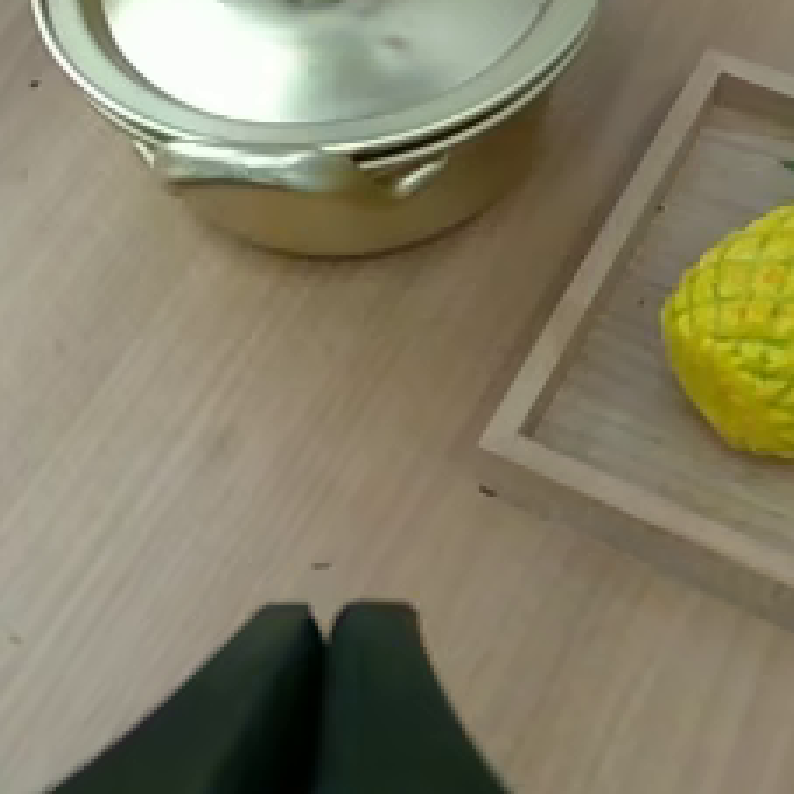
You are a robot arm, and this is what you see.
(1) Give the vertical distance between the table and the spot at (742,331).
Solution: It's 6.3 cm up.
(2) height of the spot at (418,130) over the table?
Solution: Its height is 7.6 cm.
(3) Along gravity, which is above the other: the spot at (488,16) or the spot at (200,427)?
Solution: The spot at (488,16) is higher.
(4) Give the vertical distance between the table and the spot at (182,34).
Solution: It's 7.3 cm up.
